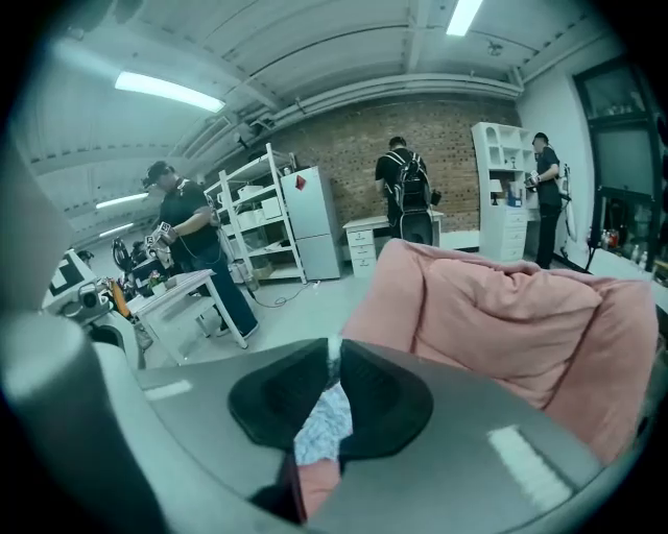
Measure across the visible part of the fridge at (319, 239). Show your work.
True size: about 147.7 cm
Edge pixels: (301, 170), (329, 278)
Size in the image = sqrt((329 - 301)^2 + (278 - 170)^2) = 112 px
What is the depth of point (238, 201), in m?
2.060
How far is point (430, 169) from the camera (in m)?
1.868
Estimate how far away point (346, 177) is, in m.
2.207
